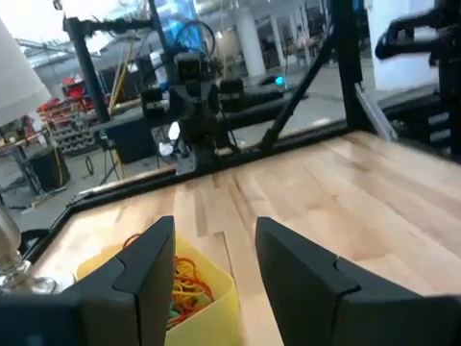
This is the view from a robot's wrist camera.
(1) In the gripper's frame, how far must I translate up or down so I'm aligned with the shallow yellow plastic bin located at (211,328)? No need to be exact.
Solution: 14cm down.
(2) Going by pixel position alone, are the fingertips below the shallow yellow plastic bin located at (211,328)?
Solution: No.
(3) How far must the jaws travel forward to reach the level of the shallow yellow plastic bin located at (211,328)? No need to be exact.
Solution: 9cm.
